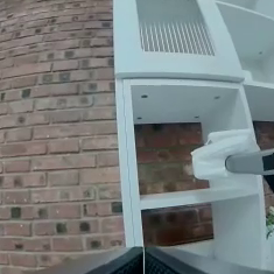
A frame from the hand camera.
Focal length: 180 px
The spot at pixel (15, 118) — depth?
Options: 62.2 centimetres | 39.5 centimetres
62.2 centimetres
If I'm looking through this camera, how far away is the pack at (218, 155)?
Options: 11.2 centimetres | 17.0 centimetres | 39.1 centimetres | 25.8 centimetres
25.8 centimetres
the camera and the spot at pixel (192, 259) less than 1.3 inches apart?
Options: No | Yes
No
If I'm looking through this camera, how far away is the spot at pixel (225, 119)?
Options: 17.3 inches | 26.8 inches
17.3 inches
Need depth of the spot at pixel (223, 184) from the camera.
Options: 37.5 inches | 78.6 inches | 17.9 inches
17.9 inches
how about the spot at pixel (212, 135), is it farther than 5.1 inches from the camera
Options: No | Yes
Yes
